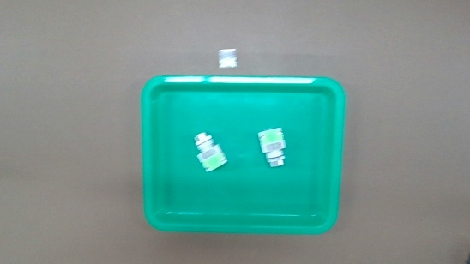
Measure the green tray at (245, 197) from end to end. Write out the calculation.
Physical size ≈ 33.4 cm
Endpoints: (142, 153), (341, 155)
Apparent size = √((341 - 142)² + (155 - 153)²) = 199 px
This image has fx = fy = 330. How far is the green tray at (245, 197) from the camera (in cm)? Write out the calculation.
Distance = focal length · physical size / apparent size = 330 · 33.4 / 199 = 55.4 cm
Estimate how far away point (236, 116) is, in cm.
57.3
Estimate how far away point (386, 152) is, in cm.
57.7
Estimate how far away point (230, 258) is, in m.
0.625
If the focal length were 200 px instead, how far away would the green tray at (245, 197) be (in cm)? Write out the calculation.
Distance = focal length · physical size / apparent size = 200 · 33.4 / 199 = 33.6 cm
